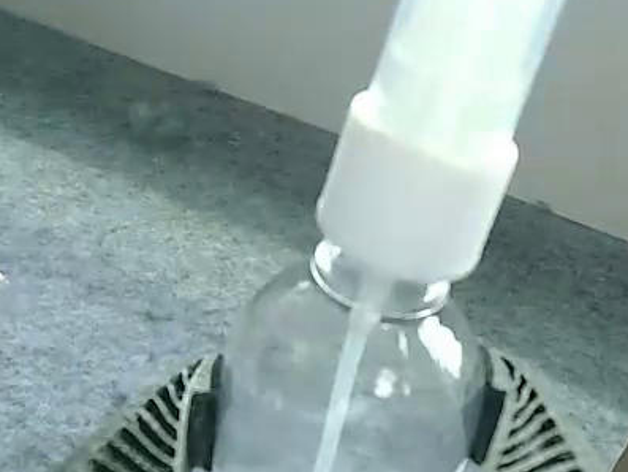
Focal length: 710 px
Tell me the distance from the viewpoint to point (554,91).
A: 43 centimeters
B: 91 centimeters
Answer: A
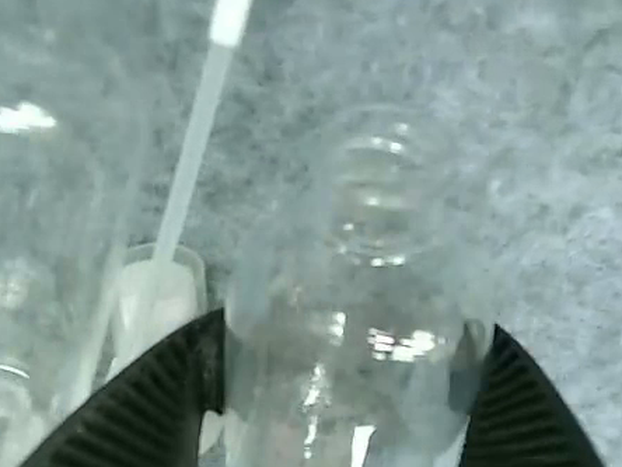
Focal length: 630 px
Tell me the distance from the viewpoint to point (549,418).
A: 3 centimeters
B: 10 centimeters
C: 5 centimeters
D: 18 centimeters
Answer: B
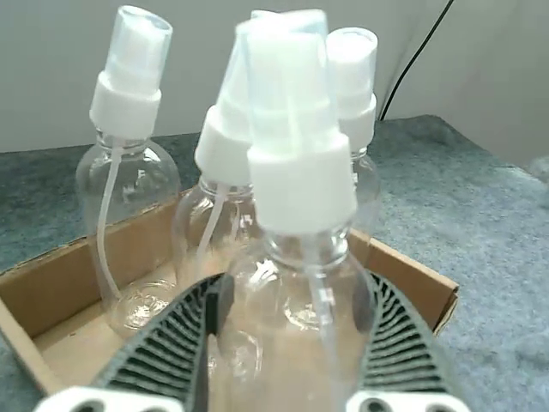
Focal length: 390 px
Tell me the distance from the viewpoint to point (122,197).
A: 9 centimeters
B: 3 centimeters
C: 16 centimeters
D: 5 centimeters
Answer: C
